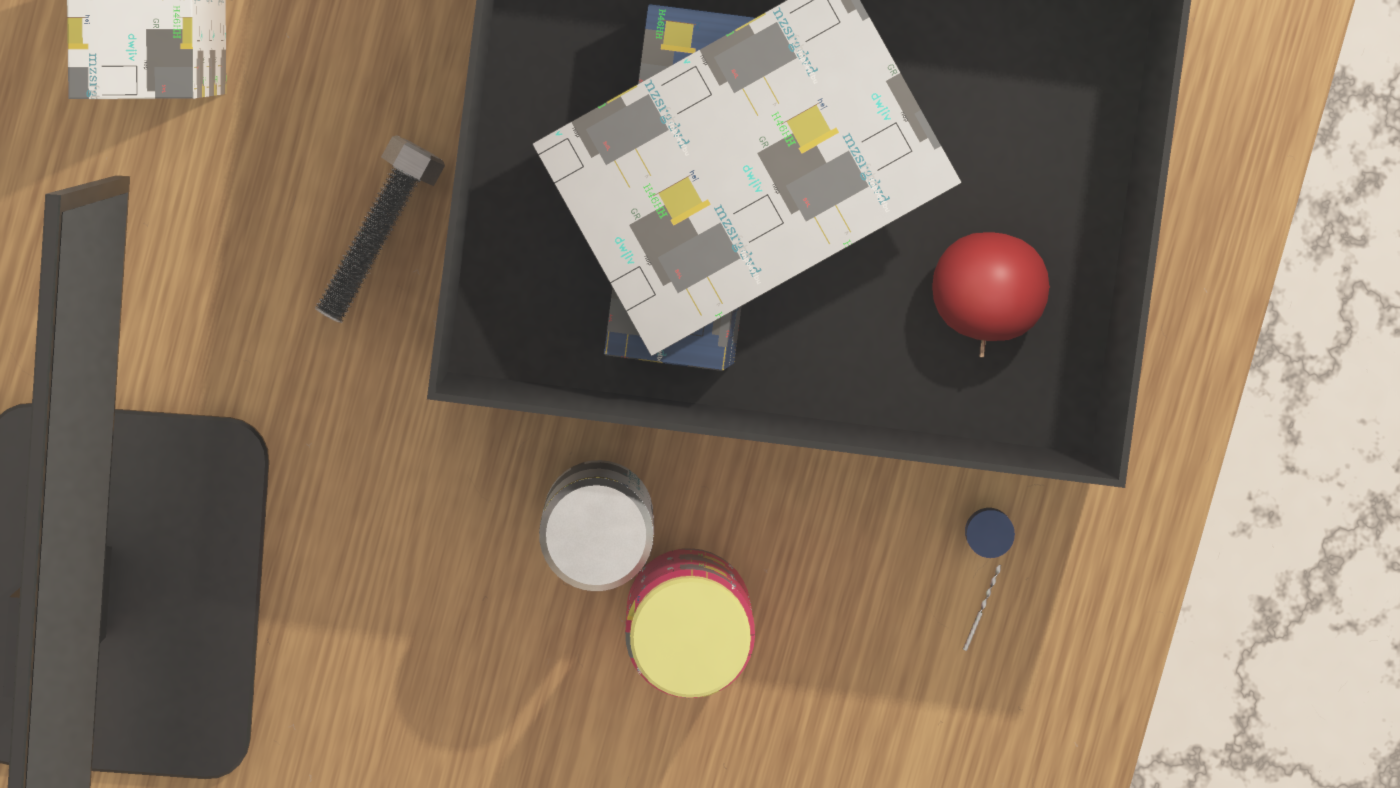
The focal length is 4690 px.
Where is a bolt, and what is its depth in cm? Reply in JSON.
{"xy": [379, 222], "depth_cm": 279.8}
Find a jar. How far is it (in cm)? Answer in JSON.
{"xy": [689, 623], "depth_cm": 270.1}
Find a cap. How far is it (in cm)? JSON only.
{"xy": [989, 532], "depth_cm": 282.0}
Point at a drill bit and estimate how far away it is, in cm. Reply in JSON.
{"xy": [980, 612], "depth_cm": 283.8}
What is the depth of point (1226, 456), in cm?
363.2
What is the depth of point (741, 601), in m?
2.718
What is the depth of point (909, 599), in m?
2.840
